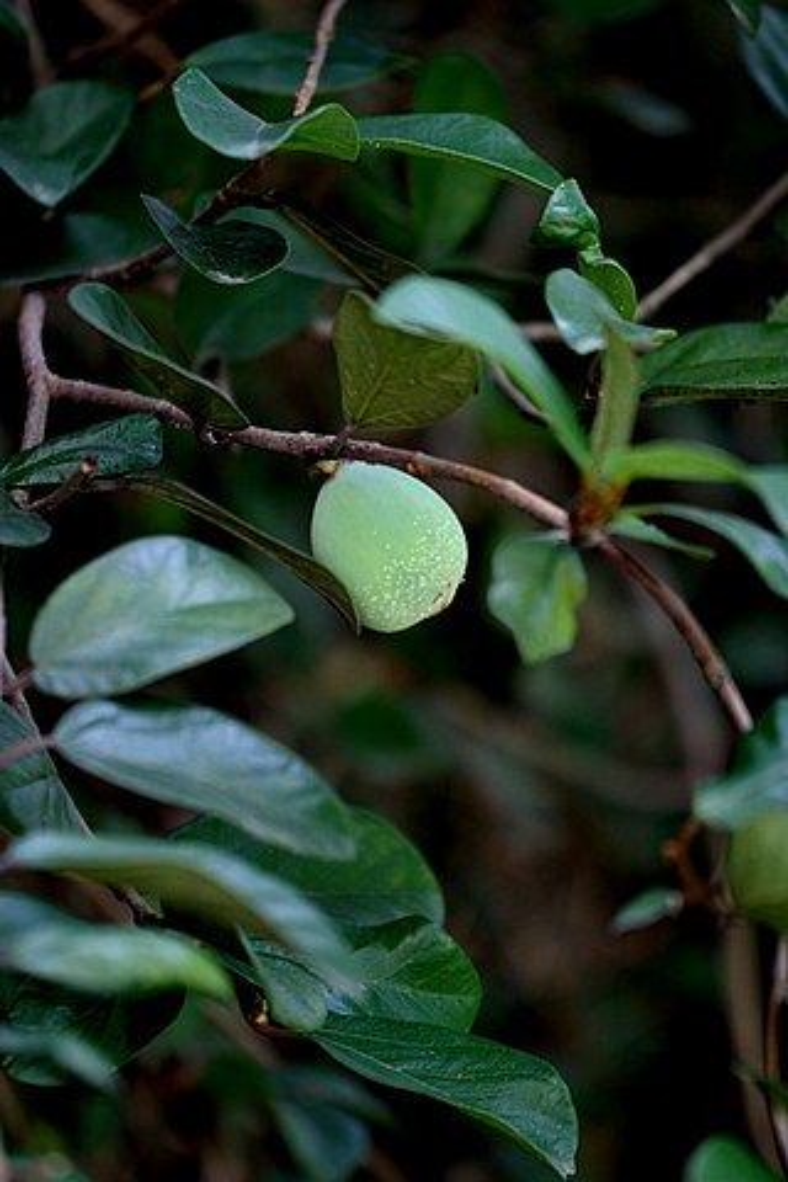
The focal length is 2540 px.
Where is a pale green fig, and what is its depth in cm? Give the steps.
Location: (387, 545)
Edge pixels: (338, 464), (434, 614)
Size in pixels = sqrt((434 - 338)^2 + (614 - 464)^2) = 178 px
Real size: about 4.3 cm
Distance = focal length * real size / size in pixels = 2540 * 4.3 / 178 = 61.4 cm
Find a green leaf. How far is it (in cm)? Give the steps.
Location: (208, 769)
Edge pixels: (65, 715), (348, 823)
Size in pixels = sqrt((348 - 65)^2 + (823 - 715)^2) = 303 px
Real size: about 6.3 cm
Distance = focal length * real size / size in pixels = 2540 * 6.3 / 303 = 52.8 cm
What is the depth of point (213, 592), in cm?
54.4
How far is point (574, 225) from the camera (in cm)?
62.2
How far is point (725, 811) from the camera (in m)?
0.54
